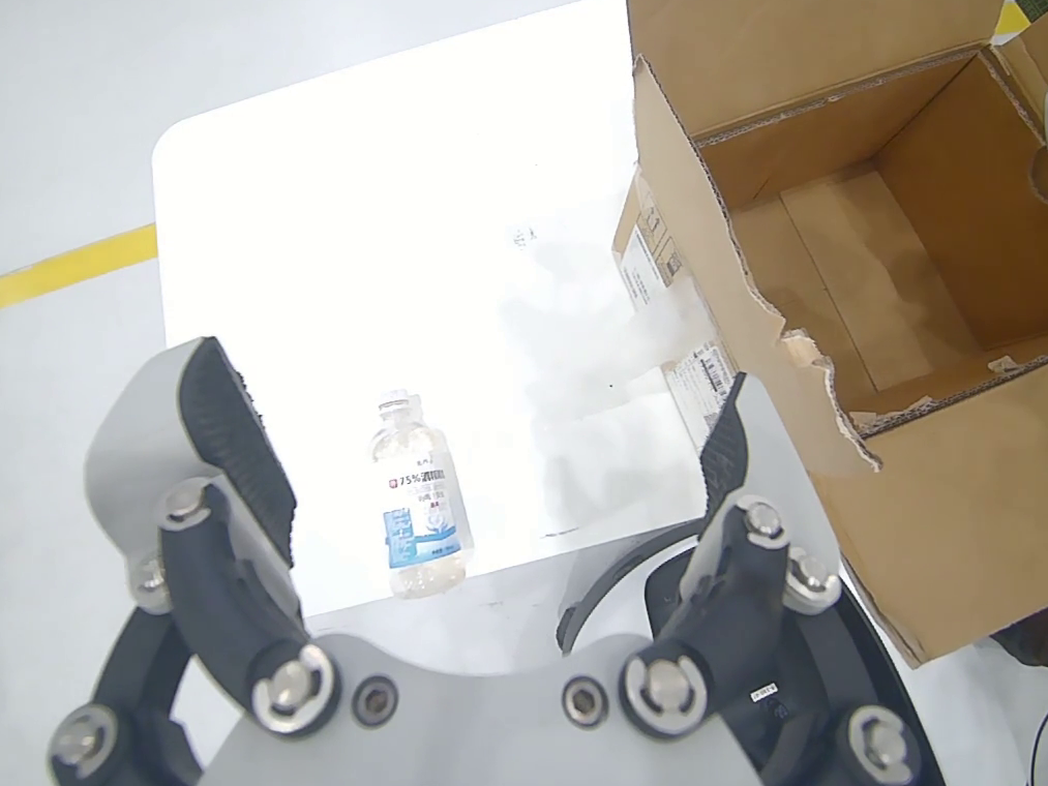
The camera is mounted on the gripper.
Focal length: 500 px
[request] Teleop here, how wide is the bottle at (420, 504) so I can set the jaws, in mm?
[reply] Something like 76 mm.
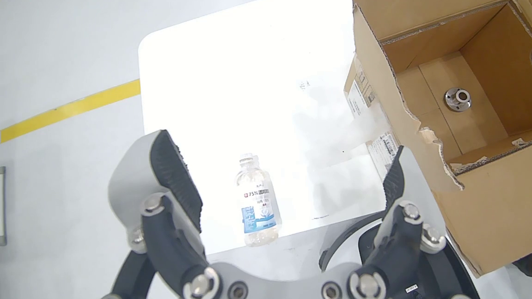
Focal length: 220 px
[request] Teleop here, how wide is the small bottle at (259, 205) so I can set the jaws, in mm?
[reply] Something like 73 mm.
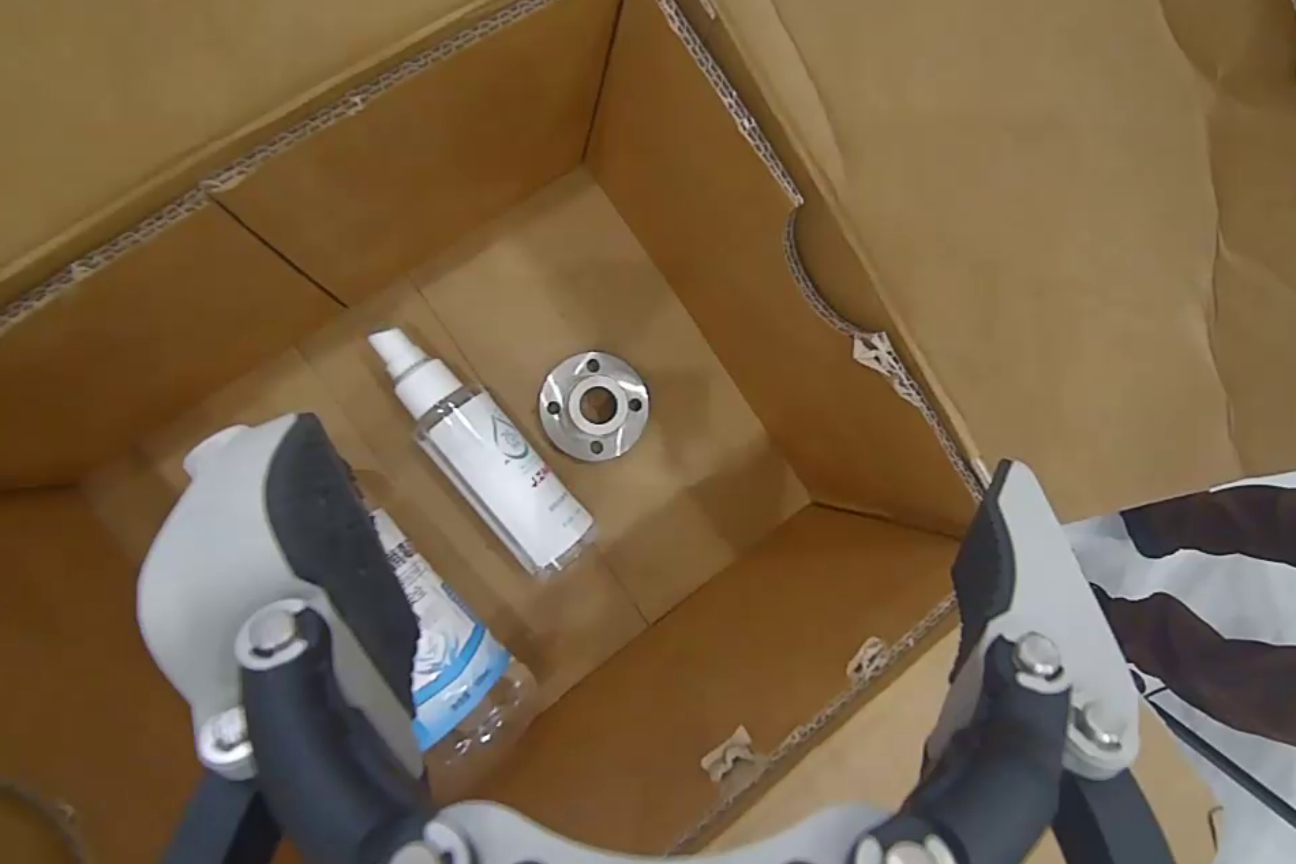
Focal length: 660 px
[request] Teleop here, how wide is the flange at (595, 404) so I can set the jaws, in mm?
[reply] Something like 56 mm.
